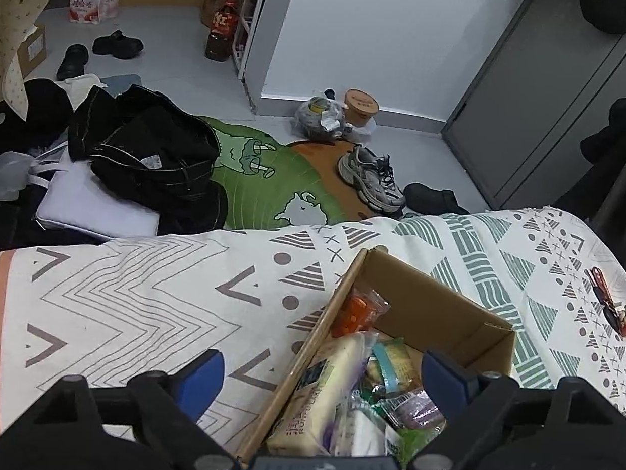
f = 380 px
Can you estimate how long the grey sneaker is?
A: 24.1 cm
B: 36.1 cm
A
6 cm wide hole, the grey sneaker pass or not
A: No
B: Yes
A
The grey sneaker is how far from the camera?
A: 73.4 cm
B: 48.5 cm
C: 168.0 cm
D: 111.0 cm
D
